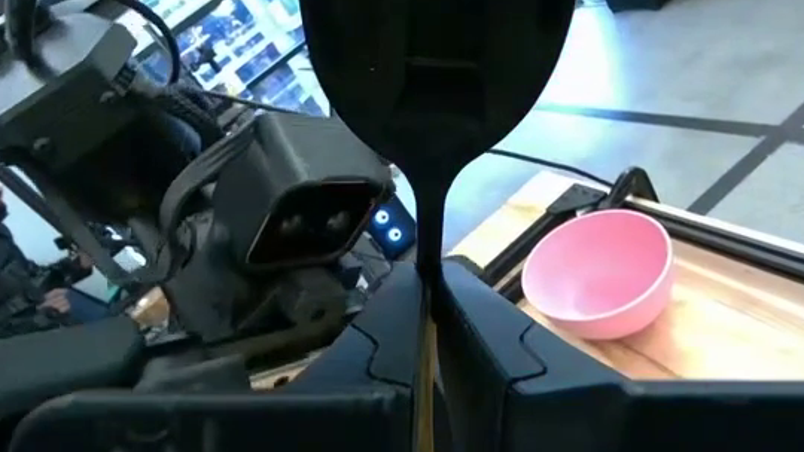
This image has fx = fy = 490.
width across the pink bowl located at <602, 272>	14.9 centimeters.
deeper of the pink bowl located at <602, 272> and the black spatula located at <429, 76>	The pink bowl.
